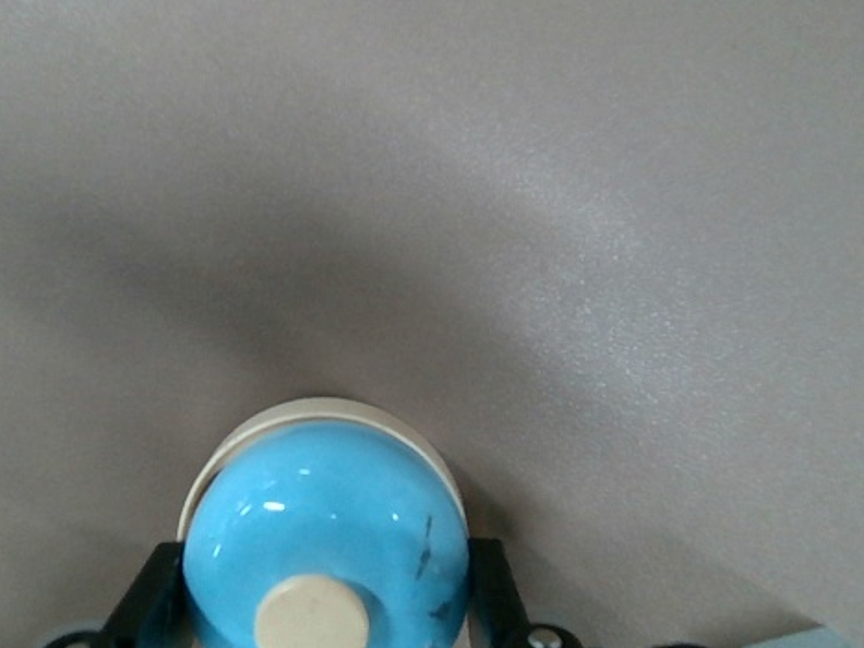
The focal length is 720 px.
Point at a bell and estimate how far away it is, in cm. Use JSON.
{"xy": [335, 541], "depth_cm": 12.5}
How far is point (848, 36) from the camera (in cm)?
14.8
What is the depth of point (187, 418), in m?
0.164
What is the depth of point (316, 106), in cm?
15.7
